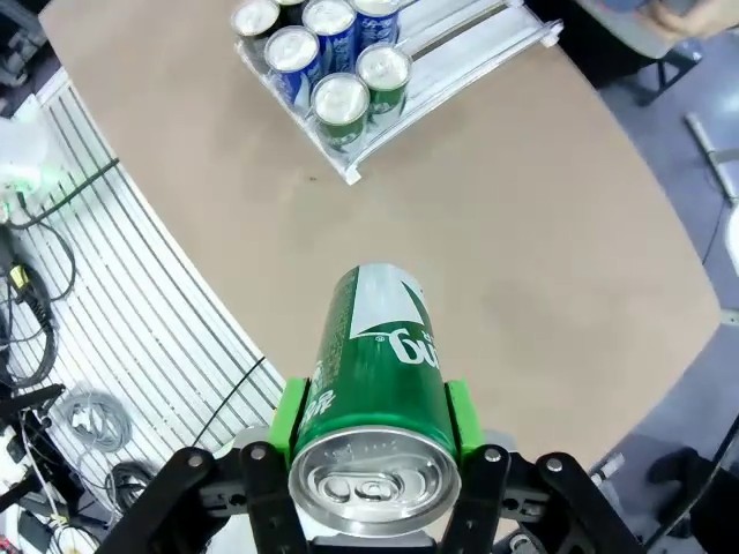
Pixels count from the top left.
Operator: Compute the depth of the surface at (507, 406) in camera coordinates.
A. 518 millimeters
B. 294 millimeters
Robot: A
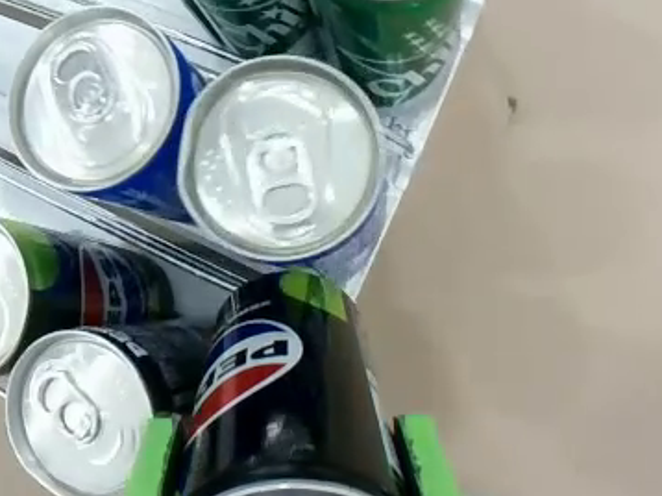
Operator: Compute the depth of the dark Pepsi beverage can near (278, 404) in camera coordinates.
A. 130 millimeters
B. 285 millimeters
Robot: A
